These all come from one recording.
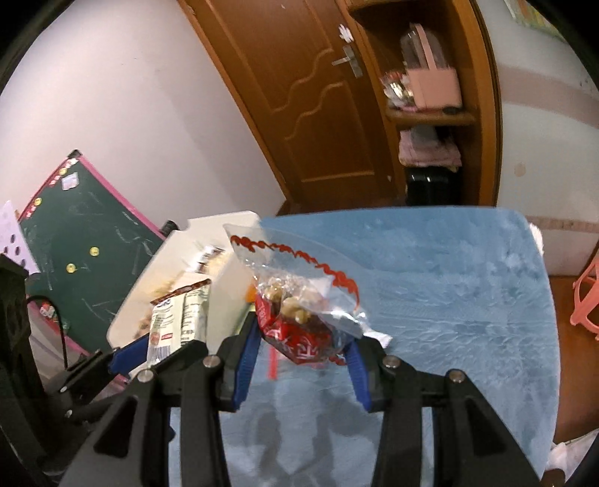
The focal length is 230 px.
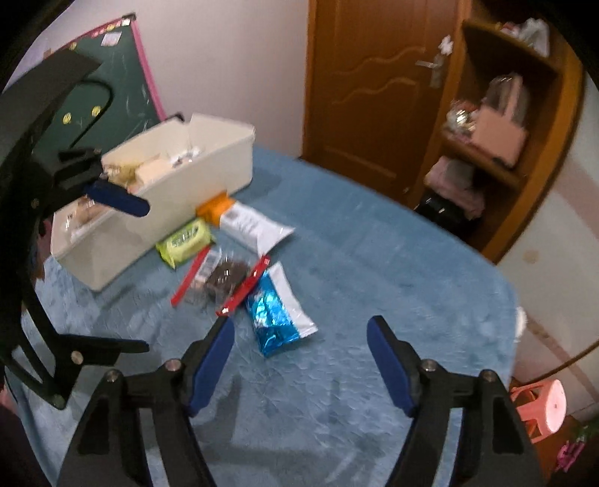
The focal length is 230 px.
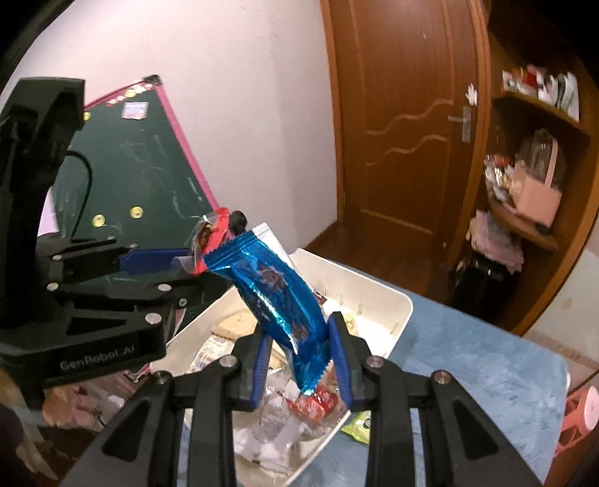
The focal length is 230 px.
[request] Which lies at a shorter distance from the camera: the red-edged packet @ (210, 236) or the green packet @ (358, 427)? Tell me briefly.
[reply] Should be the red-edged packet.
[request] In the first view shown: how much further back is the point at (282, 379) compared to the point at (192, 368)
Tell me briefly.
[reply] Depth difference is 18 cm.
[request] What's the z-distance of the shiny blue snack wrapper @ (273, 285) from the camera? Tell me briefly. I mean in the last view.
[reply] Looks like 11 cm.
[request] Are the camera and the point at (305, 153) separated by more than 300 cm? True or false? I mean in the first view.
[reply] false
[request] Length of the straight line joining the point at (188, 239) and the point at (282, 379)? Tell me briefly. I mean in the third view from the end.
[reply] roughly 39 cm
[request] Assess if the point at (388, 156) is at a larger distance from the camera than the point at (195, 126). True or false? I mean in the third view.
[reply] true
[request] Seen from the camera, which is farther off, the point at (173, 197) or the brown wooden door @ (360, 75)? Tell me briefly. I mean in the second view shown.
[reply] The brown wooden door @ (360, 75) lies farther out.
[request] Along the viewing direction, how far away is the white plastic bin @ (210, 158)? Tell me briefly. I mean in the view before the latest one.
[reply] About 25 cm from the camera.
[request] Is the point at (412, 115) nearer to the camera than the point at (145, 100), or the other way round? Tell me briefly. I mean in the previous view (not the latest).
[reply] The point at (145, 100), it seems.
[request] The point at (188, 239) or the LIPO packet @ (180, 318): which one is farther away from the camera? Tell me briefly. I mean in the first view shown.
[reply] The point at (188, 239), I'd say.
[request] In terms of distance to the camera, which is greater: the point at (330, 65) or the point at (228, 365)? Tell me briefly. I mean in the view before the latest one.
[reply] The point at (330, 65) is the more distant one.
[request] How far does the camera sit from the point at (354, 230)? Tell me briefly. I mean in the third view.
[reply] 170 cm, roughly.
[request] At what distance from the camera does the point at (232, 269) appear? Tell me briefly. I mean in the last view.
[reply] Somewhere near 10 cm.
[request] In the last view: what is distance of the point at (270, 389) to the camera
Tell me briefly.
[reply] Maybe 25 cm.
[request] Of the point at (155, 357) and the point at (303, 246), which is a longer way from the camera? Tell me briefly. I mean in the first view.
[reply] That's the point at (155, 357).
